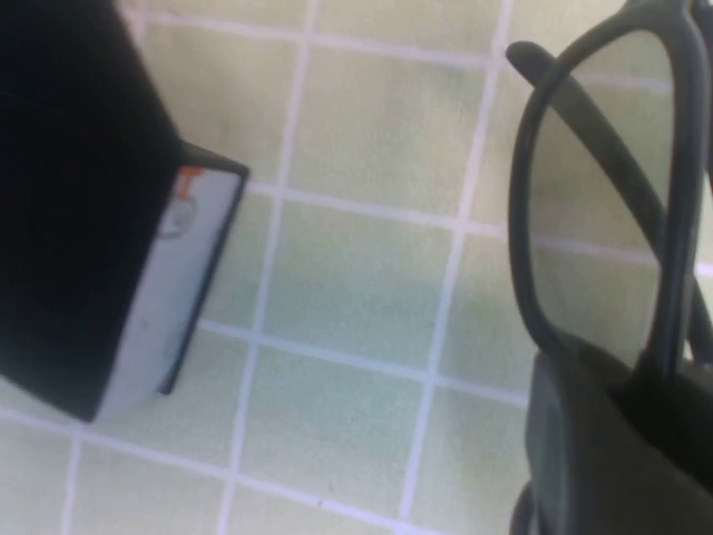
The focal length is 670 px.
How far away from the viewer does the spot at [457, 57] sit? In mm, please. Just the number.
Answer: 176
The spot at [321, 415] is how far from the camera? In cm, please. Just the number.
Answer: 18.9
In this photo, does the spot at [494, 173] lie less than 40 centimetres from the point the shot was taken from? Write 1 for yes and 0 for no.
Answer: 1
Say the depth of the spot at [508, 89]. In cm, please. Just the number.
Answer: 17.3
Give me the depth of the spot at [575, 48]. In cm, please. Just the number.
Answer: 16.6
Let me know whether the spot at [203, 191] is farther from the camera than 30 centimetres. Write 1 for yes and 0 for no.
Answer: 0
